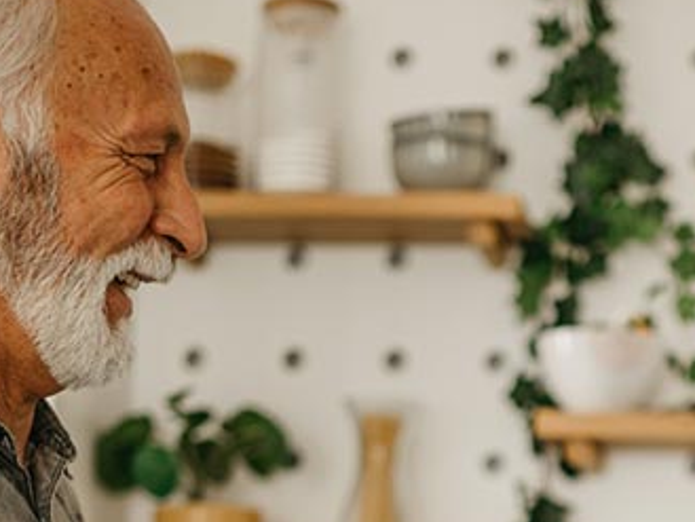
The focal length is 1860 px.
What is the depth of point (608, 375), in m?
2.85
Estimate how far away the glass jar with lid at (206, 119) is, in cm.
296.1
